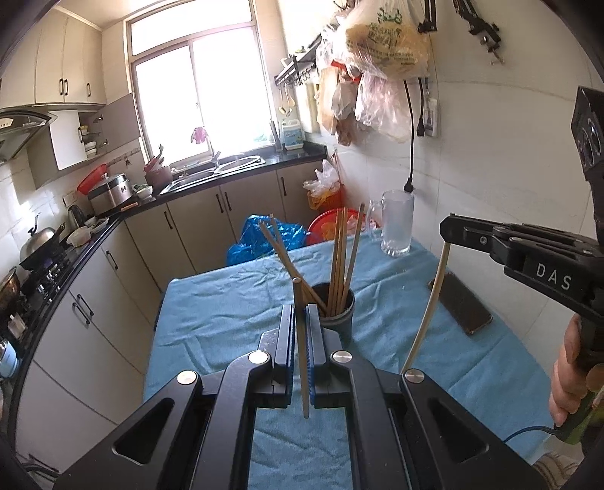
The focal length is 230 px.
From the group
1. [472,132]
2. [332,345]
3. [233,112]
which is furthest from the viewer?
[233,112]

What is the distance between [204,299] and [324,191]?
0.94 meters

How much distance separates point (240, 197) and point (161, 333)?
110.8 cm

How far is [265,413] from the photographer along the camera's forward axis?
0.934 feet

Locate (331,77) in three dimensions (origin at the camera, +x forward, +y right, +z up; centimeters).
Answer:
(82.5, 14.1, 78.5)

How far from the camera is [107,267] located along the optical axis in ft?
3.15

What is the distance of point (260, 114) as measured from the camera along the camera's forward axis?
67.07 inches

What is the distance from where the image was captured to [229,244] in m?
1.55

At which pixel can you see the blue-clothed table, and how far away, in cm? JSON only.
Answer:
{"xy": [226, 302], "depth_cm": 50.5}

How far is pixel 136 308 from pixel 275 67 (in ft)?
6.75

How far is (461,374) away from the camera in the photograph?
10.77 inches

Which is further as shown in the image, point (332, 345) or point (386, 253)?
point (386, 253)

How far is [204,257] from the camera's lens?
154.2cm

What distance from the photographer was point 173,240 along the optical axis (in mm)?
1412

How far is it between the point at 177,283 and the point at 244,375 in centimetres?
61.4

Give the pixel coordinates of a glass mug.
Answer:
(396, 222)

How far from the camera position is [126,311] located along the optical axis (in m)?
1.04

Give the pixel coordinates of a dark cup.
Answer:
(342, 310)

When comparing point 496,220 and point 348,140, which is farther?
point 348,140

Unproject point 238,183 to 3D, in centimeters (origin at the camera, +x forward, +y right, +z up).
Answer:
(136.3, -38.2, 42.2)

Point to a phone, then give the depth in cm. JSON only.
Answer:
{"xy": [463, 305], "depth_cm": 37.9}
